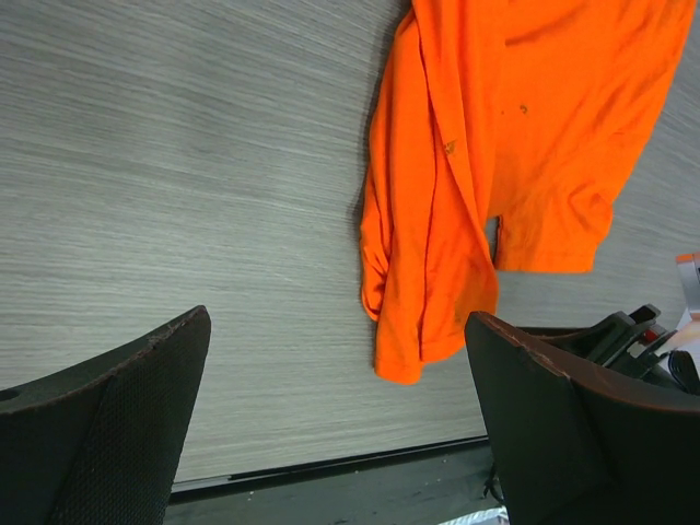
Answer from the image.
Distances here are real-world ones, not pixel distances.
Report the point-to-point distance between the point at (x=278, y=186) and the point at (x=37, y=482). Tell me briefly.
About 23.3 centimetres apart.
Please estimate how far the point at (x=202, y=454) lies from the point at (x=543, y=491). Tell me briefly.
Looks like 29.4 centimetres.
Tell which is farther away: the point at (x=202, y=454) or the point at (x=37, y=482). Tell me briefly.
The point at (x=202, y=454) lies farther out.
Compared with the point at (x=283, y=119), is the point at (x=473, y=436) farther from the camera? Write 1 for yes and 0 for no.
1
